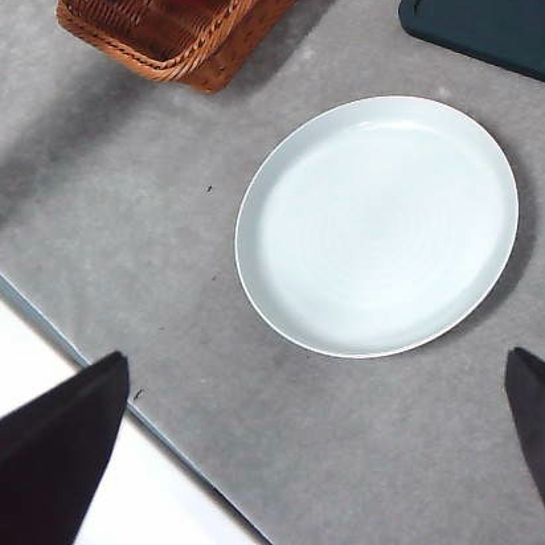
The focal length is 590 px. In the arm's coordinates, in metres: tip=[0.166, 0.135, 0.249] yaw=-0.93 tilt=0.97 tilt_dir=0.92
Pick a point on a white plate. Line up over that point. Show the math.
White plate: pixel (378, 220)
Going straight down, the gripper lands at: (482, 501)
Gap right in the image ~ -0.042 m
Gap up in the image ~ 0.169 m
Image right, in the arm's axes = (cos(yaw), sin(yaw)) = (cos(-0.93), sin(-0.93)) = (0.598, -0.802)
Image up, in the arm's axes = (-sin(yaw), cos(yaw)) = (0.802, 0.598)
Move = gap right * image right + gap up * image up = -0.042 * (0.598, -0.802) + 0.169 * (0.802, 0.598) = (0.110, 0.135) m
Target = tip + move = (0.166, 0.135) + (0.110, 0.135) = (0.276, 0.270) m
Distance to move = sqrt(0.110**2 + 0.135**2) = 0.174 m
Lined up before moving (within 0.02 m)? 0.174 >= 0.02, so no
